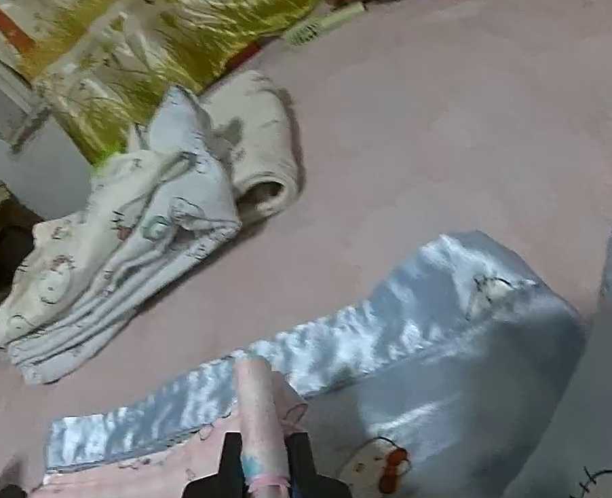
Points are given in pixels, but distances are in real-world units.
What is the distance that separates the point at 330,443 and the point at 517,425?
0.218ft

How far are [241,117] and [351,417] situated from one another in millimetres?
322

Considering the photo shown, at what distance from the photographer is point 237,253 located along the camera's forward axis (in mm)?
282

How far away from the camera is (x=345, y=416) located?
139 millimetres

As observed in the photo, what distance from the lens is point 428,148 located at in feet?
0.795

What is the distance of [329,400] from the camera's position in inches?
5.84

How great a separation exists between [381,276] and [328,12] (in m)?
0.774

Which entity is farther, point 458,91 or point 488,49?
point 488,49

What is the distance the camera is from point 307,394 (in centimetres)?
15.5

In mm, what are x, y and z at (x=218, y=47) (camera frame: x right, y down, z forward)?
(-198, -509, 940)

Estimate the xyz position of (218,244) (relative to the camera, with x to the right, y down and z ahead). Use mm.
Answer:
(-58, -4, 279)

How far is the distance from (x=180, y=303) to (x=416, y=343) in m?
0.187

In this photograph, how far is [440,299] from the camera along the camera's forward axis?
5.55 inches

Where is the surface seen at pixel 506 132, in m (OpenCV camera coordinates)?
(0.113, -0.071, 0.212)

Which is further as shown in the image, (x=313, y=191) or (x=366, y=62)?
(x=366, y=62)

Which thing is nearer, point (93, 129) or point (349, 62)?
point (349, 62)

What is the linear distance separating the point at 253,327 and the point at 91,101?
0.970 m

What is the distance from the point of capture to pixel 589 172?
0.158 metres

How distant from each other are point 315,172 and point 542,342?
0.717 ft

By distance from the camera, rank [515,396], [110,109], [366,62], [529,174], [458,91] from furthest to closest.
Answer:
1. [110,109]
2. [366,62]
3. [458,91]
4. [529,174]
5. [515,396]

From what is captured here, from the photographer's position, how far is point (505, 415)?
104mm

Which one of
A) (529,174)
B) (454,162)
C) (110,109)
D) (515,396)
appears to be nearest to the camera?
(515,396)

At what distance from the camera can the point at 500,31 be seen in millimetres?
323
